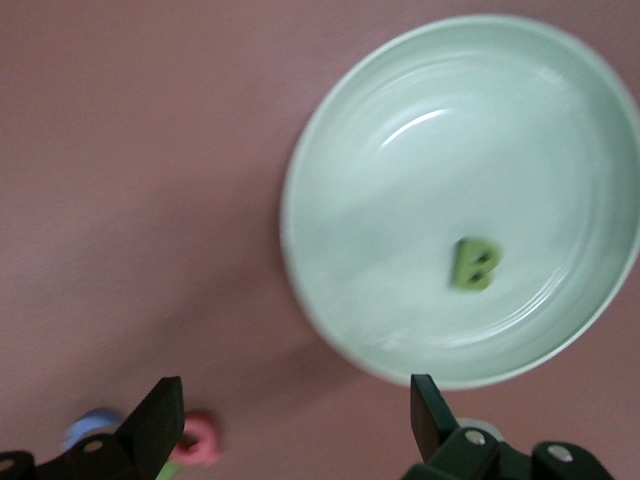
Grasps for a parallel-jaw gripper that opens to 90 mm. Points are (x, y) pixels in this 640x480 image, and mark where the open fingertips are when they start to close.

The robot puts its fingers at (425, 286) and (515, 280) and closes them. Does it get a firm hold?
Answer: Yes

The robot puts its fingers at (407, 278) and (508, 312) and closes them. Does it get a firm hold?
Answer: No

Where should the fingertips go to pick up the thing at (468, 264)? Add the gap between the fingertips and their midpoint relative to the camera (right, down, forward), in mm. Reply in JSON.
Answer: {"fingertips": [[445, 260], [501, 268]], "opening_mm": 36, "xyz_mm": [90, 14, 230]}

